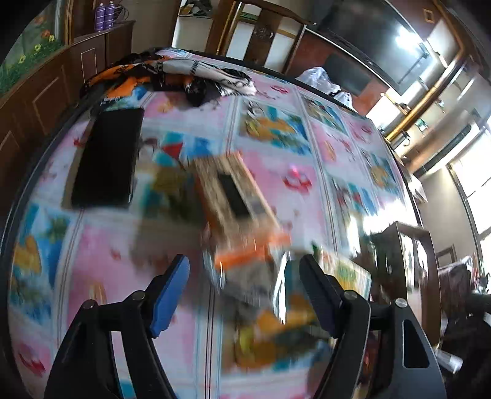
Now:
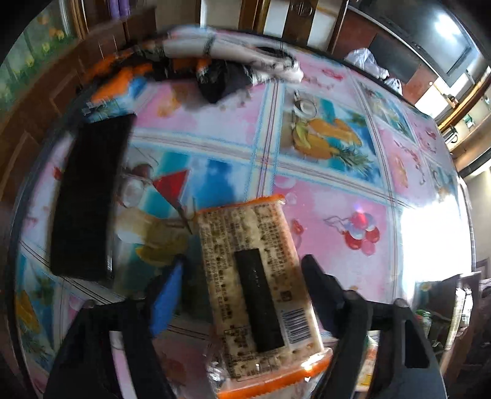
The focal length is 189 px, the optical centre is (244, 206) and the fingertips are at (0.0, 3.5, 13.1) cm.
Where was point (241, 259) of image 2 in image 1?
[222, 178]
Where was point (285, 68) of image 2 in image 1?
[244, 85]
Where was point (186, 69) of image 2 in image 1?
[176, 82]
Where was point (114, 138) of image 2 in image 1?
[131, 121]
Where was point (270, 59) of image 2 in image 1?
[234, 78]
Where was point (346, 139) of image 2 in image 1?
[284, 130]
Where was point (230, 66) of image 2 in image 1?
[207, 82]
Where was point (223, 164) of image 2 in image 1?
[204, 140]
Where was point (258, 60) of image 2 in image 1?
[226, 79]
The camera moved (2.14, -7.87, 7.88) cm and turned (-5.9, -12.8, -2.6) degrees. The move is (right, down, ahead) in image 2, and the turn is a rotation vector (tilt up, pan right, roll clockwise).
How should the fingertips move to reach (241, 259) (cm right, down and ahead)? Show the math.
Same point in image 1: (222, 178)
Lens distortion: small
Corrected for the turn = (222, 178) rotated by (5.9, 12.8, 2.6) degrees = (266, 158)
Parallax in y = 158 - 259 = -101 px
Pixels from centre = 158 - 206 = -48 px
Depth = (focal length · move down - pixels from centre · move ahead) / parallax = (189 · (-7.87) - (-48) · 7.88) / (-101) = (-1487.43 - (-378.24)) / (-101) = -1109.19 / (-101) = 11.0 cm
Right of the camera = (x - centre x) · depth / focal length = (241 - 244) · 11.0 / 189 = -0.2 cm
Down from the camera = (y - centre y) · depth / focal length = (259 - 206) · 11.0 / 189 = 3.1 cm
Offset = (right, down, depth) - fingertips = (-0.2, 3.1, 11.0) - (0.0, 3.5, 13.1) = (-0.2, -0.4, -2.1) cm
Is that point where the fingertips would close? yes
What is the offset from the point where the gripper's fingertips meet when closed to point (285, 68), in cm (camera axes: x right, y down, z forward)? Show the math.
Same point in image 1: (244, 85)
Lens distortion: significant, but it mostly cancels in the depth
Corrected for the turn = (244, 85) rotated by (5.9, 12.8, 2.6) degrees = (295, 52)
Parallax in y = 52 - 68 = -16 px
Pixels from centre = 52 - 206 = -154 px
Depth = (focal length · move down - pixels from centre · move ahead) / parallax = (189 · (-7.87) - (-154) · 7.88) / (-16) = (-1487.43 - (-1213.52)) / (-16) = -273.91 / (-16) = 17.1 cm
Right of the camera ≈ 4.7 cm
Down from the camera ≈ -15.8 cm
Offset = (right, down, depth) - fingertips = (4.7, -15.8, 17.1) - (0.0, 3.5, 13.1) = (4.7, -19.3, 4.0) cm
Is that point where the fingertips would close? no
